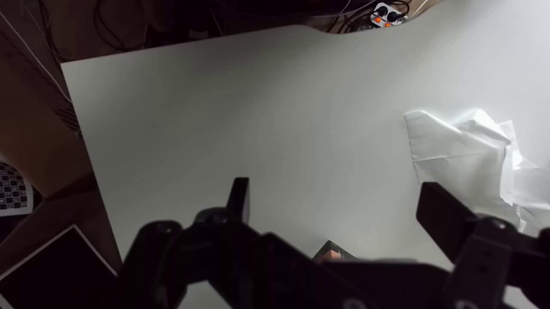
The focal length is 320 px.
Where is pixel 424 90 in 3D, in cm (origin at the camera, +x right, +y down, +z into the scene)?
(27.8, -12.3, 59.2)

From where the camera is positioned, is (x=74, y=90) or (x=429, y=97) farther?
(x=74, y=90)

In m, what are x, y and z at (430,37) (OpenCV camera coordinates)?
(0.277, -0.213, 0.567)

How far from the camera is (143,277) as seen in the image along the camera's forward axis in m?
0.085

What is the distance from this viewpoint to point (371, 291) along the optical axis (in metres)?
0.083

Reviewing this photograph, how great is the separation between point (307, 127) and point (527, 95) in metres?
0.407

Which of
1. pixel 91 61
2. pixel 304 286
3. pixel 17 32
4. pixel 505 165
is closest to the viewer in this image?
pixel 304 286

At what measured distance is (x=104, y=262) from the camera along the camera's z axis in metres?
1.496

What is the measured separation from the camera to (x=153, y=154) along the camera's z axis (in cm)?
66.6

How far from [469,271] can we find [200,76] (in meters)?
0.600

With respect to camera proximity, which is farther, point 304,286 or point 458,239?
point 458,239

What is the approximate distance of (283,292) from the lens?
0.080 meters

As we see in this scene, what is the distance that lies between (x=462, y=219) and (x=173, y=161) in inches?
24.19

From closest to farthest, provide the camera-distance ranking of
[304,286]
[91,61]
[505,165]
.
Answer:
[304,286], [505,165], [91,61]

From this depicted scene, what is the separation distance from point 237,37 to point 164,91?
18.1 cm

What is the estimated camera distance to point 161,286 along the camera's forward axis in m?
0.083

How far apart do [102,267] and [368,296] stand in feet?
5.599

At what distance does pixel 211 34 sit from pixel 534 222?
756mm

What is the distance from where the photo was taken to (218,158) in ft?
2.155

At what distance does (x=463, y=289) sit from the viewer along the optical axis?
2.92 inches

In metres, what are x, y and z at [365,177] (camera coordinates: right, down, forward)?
(0.182, 0.043, 0.646)

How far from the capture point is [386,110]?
60.7 centimetres
